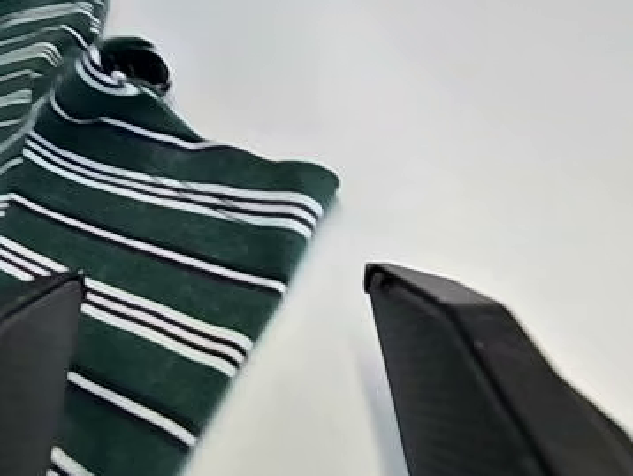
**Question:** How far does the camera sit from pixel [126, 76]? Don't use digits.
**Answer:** Eighteen centimetres.

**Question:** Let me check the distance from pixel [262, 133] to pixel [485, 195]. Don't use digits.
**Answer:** Seven centimetres.

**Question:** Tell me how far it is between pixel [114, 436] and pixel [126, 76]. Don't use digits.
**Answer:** Twelve centimetres.

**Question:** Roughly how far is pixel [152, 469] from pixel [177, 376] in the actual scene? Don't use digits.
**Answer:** Two centimetres.

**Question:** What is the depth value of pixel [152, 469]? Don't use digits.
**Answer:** Eleven centimetres.

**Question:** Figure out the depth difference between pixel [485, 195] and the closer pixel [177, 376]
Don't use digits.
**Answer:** Two centimetres.

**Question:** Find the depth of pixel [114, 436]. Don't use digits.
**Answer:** Twelve centimetres.

